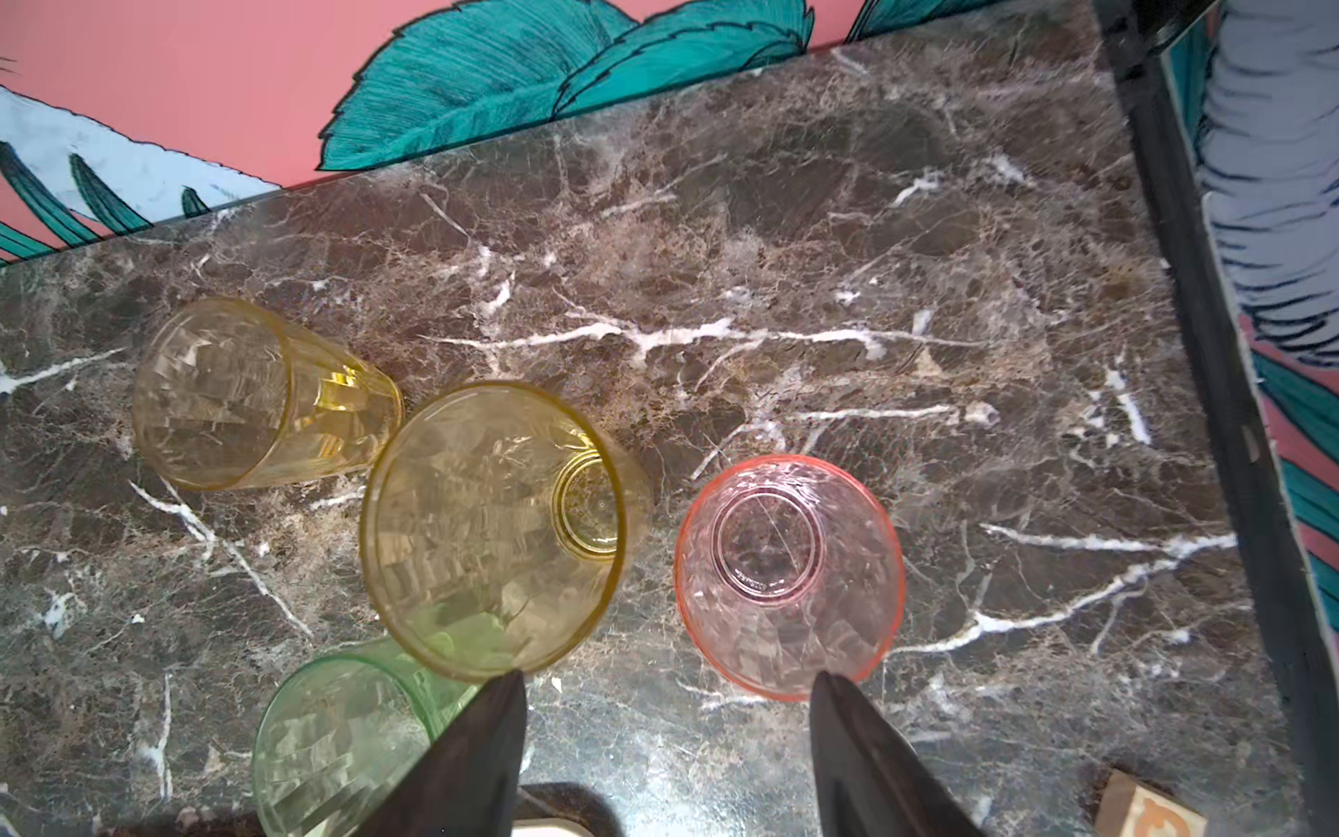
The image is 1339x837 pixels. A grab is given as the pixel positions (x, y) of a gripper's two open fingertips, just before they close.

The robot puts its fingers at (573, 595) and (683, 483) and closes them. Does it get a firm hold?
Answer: No

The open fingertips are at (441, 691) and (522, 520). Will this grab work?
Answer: Yes

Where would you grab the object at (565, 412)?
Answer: [[574, 379], [582, 654]]

